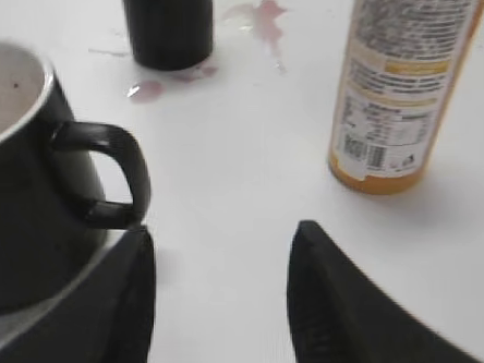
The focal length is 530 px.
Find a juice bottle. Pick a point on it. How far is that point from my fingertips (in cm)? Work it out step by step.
Where the fingertips would meet: at (225, 268), depth ≈ 12.1 cm
Juice bottle: at (415, 46), depth ≈ 21.0 cm
Forward = object depth − fingertip depth = 21.0 − 12.1 = 8.9 cm
Right of the fingertips ≈ 7.4 cm
Down from the fingertips ≈ -6.8 cm
Total distance = √(forward² + right² + down²) = √(8.9² + 7.4² + (-6.8)²) = 13.4 cm
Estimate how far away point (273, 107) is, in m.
0.326
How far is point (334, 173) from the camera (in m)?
0.285
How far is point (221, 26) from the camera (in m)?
0.391
